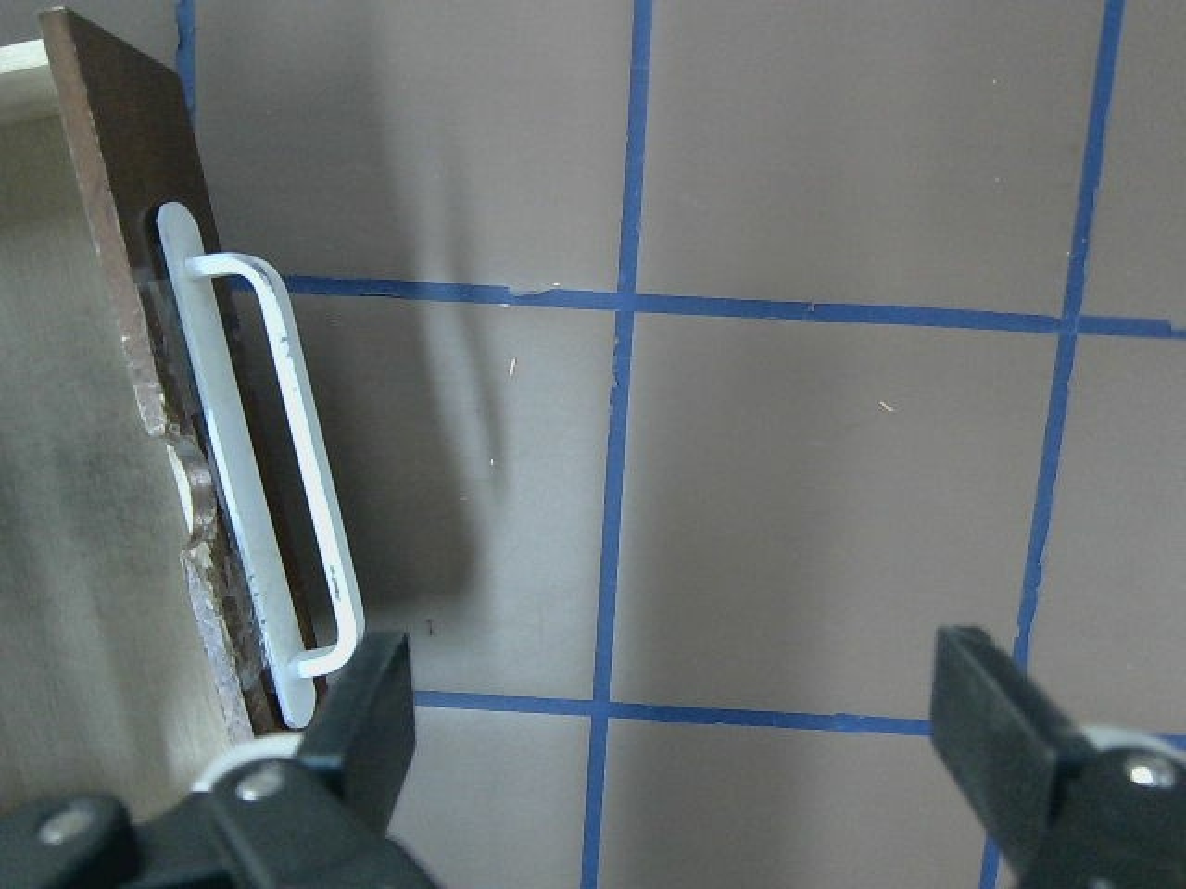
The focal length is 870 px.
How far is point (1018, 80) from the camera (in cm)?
44.1
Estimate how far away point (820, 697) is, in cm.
49.8
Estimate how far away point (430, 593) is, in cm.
49.3
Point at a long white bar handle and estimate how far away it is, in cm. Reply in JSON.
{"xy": [293, 665], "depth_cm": 33.8}
